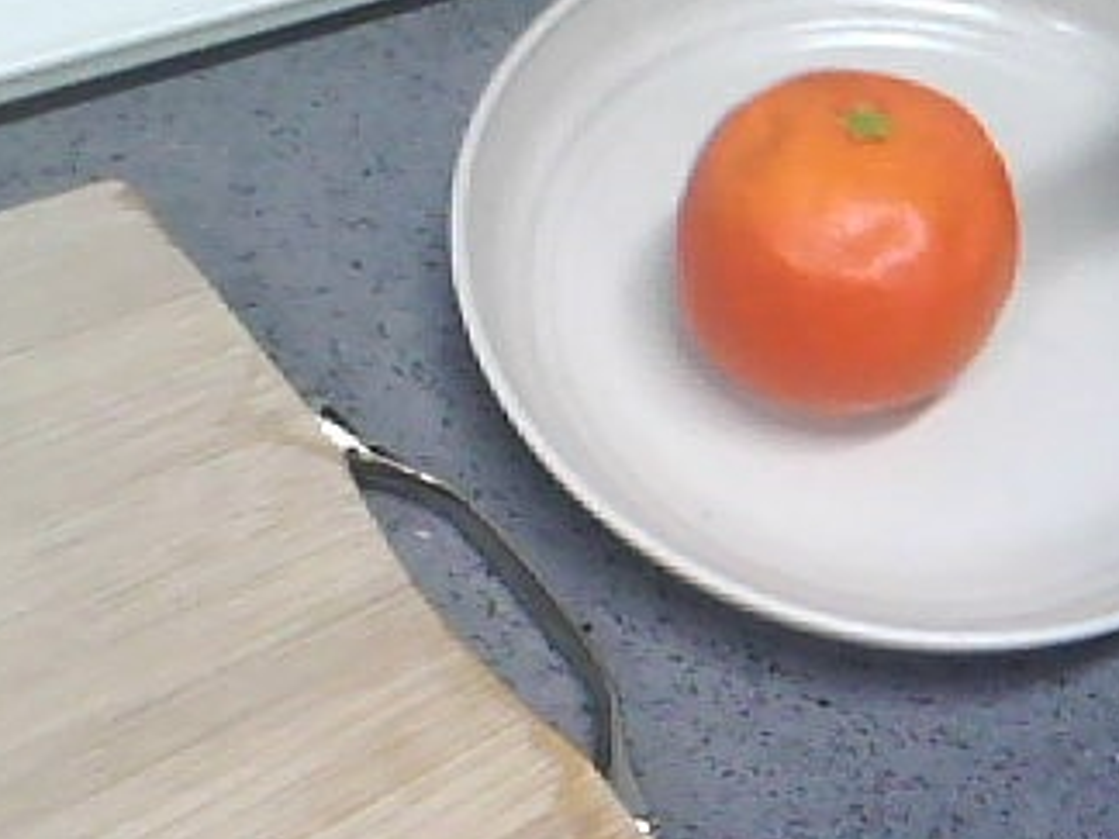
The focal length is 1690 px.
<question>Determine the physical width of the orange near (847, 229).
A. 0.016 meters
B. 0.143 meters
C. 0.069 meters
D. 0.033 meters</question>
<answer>C. 0.069 meters</answer>
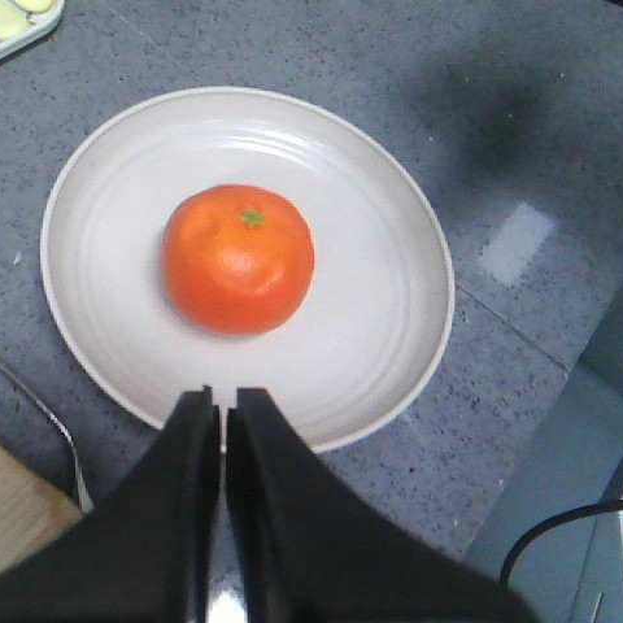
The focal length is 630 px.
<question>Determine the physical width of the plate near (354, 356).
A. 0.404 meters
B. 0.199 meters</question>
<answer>B. 0.199 meters</answer>
